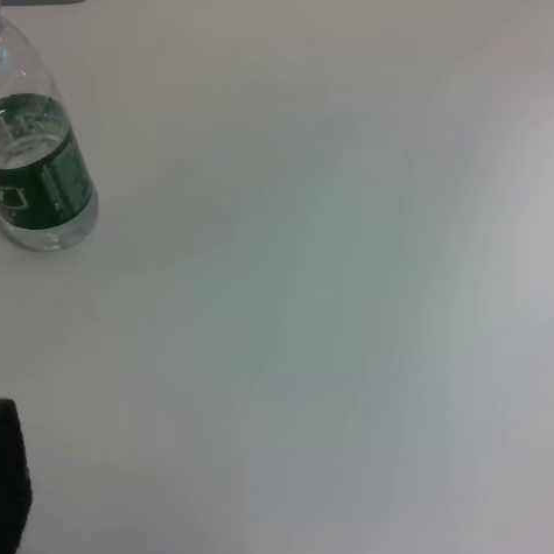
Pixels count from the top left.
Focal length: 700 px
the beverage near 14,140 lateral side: left
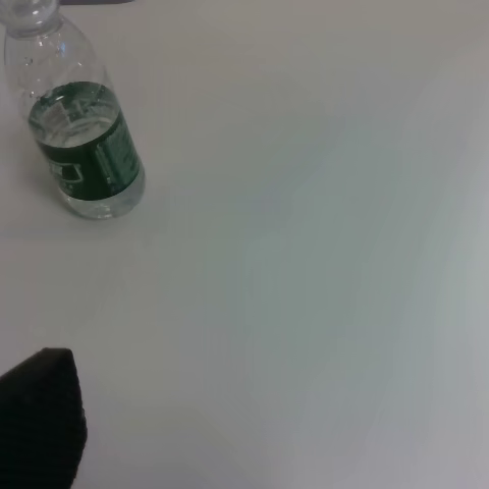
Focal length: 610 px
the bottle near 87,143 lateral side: left
